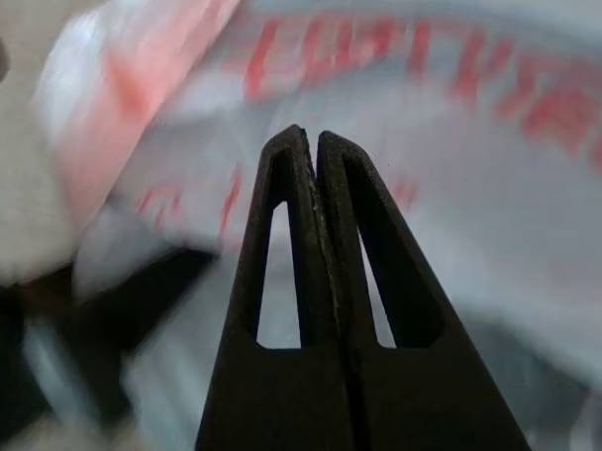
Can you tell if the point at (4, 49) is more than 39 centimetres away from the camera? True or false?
true
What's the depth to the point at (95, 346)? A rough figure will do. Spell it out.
twenty-three centimetres
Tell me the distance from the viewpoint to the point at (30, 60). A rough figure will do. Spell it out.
sixty-one centimetres
